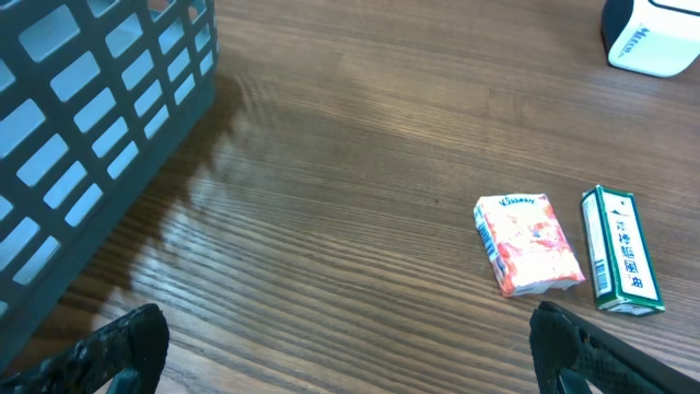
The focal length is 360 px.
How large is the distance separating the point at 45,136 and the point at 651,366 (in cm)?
22.7

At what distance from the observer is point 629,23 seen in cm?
38.5

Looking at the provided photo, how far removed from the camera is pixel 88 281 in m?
0.233

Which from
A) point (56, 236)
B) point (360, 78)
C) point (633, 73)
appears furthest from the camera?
point (633, 73)

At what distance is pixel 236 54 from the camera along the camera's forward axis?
1.215 ft

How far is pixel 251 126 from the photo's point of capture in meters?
0.318

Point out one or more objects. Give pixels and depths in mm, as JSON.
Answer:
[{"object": "soft packet", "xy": [526, 243], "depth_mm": 246}, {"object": "green box", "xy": [619, 263], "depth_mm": 247}]

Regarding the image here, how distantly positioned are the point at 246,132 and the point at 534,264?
0.250m

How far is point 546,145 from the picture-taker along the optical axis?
34.0cm

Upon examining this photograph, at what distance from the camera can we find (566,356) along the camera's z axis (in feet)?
0.254

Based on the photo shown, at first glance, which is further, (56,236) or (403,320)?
(403,320)

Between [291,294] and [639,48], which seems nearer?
[291,294]

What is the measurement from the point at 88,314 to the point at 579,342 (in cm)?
26.4

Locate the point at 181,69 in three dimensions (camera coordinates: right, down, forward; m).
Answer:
(-0.119, -0.090, 0.247)

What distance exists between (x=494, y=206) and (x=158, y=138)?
0.822 ft

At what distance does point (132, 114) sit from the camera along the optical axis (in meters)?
0.214

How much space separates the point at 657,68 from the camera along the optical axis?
407 mm

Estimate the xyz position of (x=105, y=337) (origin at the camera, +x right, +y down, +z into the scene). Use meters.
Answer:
(-0.051, 0.029, 0.074)
